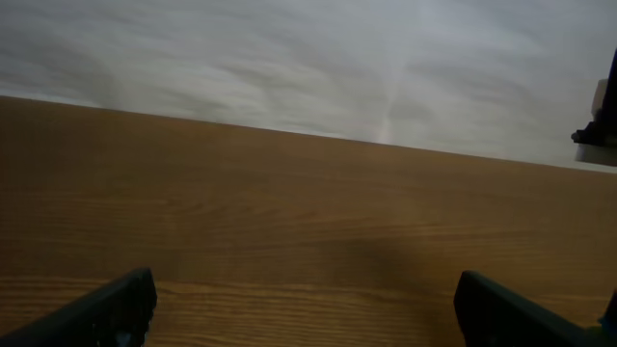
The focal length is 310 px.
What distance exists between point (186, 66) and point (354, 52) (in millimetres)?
285

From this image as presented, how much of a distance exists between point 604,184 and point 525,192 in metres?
0.273

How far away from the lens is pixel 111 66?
1.610 feet

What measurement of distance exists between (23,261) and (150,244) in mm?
105

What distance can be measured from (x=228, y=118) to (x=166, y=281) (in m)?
0.373

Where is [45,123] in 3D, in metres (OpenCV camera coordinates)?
(-0.401, -0.078, 0.482)

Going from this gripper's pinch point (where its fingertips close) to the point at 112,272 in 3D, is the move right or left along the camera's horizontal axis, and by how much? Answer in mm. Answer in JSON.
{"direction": "left", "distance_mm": 178}

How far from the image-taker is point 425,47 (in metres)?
0.546

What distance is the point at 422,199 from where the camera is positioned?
1.644 ft

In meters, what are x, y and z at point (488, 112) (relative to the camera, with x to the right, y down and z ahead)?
(0.382, -0.128, 0.640)

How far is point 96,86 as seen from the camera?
50.8cm

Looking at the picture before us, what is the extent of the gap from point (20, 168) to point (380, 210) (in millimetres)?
476

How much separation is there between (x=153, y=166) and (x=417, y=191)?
1.360 feet

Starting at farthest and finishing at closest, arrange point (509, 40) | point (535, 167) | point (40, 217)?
point (535, 167) > point (509, 40) > point (40, 217)

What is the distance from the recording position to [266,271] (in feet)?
1.055

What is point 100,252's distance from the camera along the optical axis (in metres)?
0.305

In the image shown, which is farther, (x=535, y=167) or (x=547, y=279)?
(x=535, y=167)

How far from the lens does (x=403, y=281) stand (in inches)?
13.48

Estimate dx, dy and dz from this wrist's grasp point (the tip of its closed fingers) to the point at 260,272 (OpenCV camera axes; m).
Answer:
(-0.043, 0.065, 0.222)

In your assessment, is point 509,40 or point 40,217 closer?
point 40,217

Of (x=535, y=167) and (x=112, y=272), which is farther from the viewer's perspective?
(x=535, y=167)

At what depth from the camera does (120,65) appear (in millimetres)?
491

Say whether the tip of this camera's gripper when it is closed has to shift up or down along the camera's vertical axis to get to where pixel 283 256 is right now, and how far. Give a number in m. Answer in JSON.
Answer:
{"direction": "down", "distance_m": 0.055}

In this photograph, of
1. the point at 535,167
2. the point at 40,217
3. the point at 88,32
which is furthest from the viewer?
the point at 535,167

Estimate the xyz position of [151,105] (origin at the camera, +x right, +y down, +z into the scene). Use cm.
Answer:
(-26.0, -11.8, 53.5)

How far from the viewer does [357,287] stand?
32.5 cm

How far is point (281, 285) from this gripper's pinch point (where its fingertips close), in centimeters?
22.6
